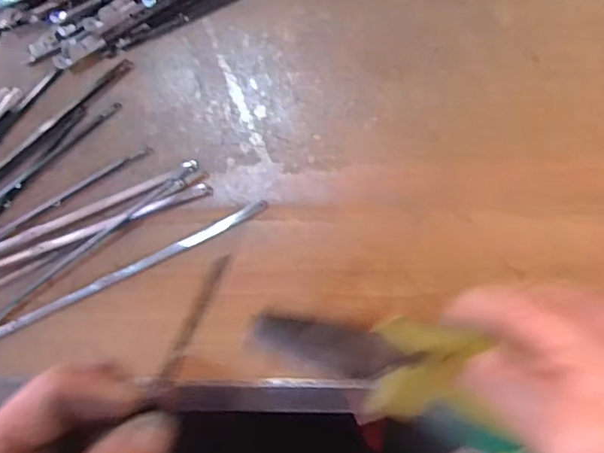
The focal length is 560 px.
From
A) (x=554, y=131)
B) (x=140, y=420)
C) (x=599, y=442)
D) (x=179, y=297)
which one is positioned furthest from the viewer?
(x=179, y=297)

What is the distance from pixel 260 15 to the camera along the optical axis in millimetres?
276

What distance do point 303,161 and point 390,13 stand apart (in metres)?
0.081

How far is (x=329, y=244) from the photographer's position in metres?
0.277

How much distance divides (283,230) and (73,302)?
12.2cm

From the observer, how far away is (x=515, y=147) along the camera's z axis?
0.262 metres

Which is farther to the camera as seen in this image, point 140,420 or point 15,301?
point 15,301

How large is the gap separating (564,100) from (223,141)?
0.162 metres

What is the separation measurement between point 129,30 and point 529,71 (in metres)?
0.194

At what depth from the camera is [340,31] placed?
27.1 cm

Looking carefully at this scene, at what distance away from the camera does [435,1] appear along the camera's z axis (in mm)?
264

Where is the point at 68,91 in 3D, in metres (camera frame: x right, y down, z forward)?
(-0.123, -0.071, 0.294)

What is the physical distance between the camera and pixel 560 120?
257 millimetres

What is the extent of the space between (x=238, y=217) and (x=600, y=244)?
0.170m

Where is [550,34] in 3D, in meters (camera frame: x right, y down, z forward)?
(0.112, -0.087, 0.255)

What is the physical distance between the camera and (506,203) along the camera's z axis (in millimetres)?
263

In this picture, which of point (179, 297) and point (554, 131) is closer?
point (554, 131)

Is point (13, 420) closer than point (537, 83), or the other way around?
point (13, 420)

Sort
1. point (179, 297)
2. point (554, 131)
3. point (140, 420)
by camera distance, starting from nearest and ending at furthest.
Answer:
point (140, 420) < point (554, 131) < point (179, 297)

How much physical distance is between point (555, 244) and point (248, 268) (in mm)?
146

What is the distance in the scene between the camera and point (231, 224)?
28.4cm

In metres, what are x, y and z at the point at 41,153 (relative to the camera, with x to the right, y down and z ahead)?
(-0.138, -0.038, 0.295)

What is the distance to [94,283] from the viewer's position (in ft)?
0.971
